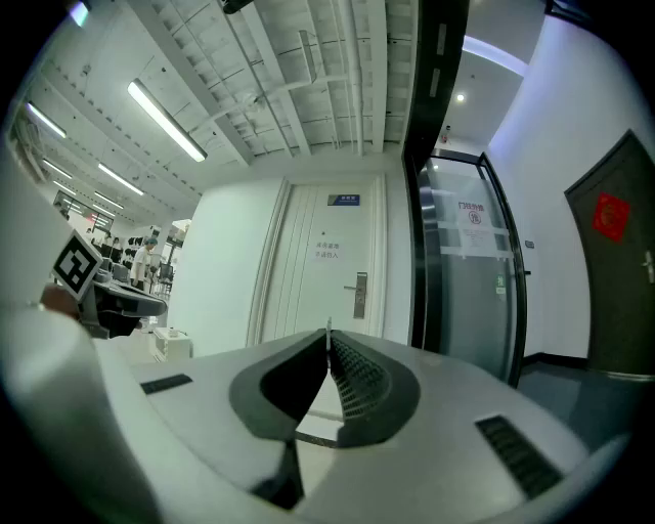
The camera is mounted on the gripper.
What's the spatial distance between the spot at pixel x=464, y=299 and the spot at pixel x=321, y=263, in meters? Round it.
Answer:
Around 1.1 m
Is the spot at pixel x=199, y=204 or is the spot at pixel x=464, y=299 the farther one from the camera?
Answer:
The spot at pixel x=199, y=204
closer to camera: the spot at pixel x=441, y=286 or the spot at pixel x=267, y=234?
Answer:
The spot at pixel x=441, y=286
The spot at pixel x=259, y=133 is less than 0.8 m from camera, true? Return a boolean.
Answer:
False
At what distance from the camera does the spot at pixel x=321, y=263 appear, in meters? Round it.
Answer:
Around 1.3 m
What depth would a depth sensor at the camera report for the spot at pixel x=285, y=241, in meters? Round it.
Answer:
Around 1.4 m
